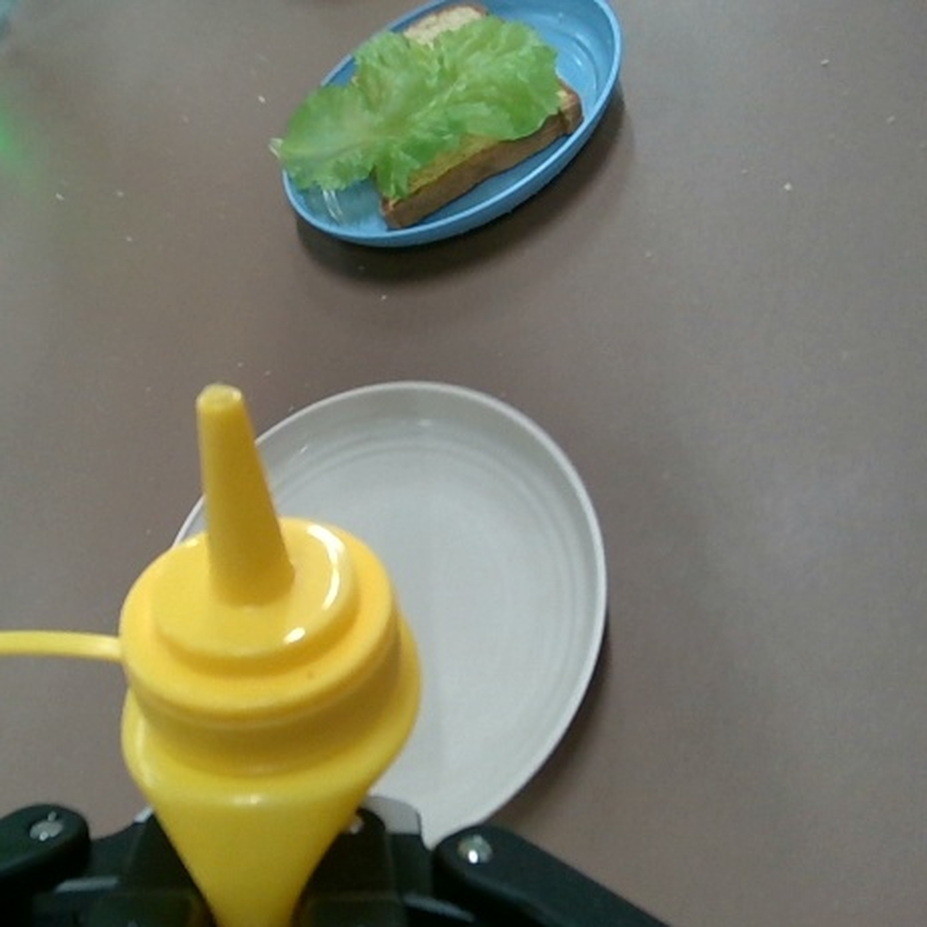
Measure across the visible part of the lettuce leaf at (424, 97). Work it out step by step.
True span ≈ 15.7 cm
Endpoints: (284, 167), (541, 40)
Apparent span = sqrt((541 - 284)^2 + (167 - 40)^2) = 287 px
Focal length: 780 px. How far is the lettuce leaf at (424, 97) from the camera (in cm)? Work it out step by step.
Distance from the camera = focal length * true span / apparent span = 780 * 15.7 / 287 = 42.7 cm
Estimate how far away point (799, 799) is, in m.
0.237
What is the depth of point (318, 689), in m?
0.101
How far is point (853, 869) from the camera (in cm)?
22.4
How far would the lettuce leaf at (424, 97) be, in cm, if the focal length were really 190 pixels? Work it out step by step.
Distance from the camera = focal length * true span / apparent span = 190 * 15.7 / 287 = 10.4 cm
